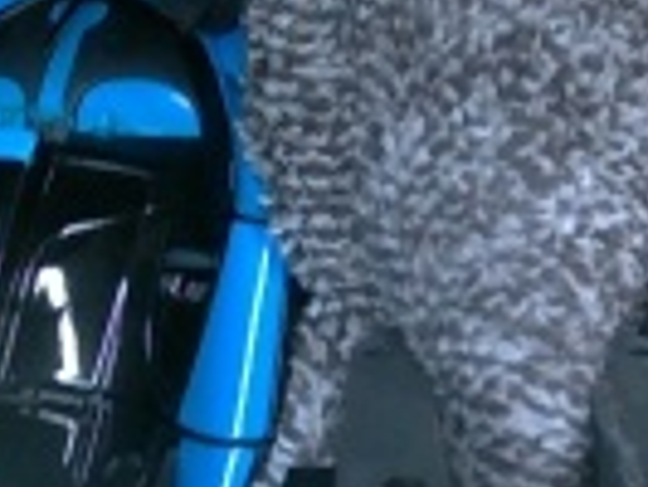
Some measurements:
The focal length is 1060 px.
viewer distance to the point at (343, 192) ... 4 in
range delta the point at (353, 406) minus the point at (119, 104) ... -2 in
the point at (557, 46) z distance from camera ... 3 in
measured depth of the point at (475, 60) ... 3 in
